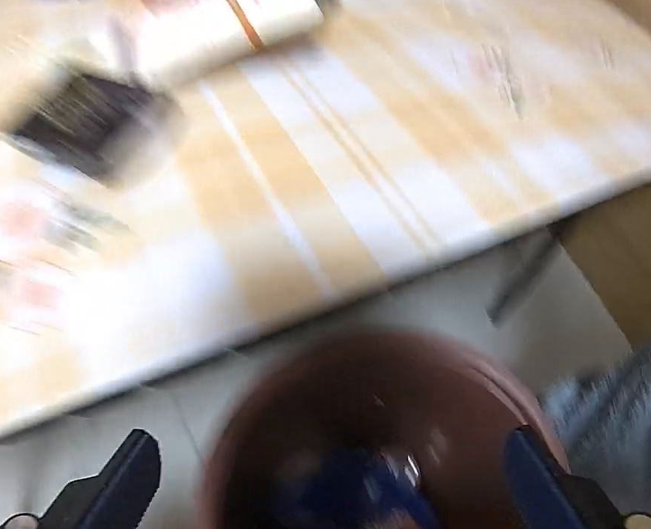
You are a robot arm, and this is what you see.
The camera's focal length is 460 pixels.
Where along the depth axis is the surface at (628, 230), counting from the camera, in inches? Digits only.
28.0
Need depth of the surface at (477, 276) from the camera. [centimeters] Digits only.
79.5
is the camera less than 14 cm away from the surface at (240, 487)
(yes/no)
no
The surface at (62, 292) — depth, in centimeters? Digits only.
13.9
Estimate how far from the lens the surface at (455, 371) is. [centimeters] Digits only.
33.0
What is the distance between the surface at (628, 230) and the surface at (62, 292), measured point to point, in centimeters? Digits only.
86.3
